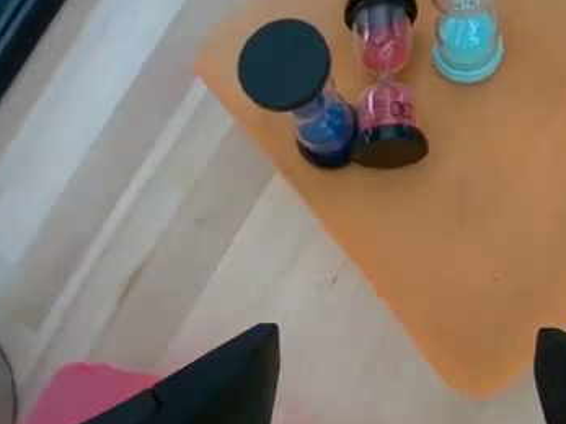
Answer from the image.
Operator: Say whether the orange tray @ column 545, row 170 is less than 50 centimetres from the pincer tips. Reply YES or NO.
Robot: YES
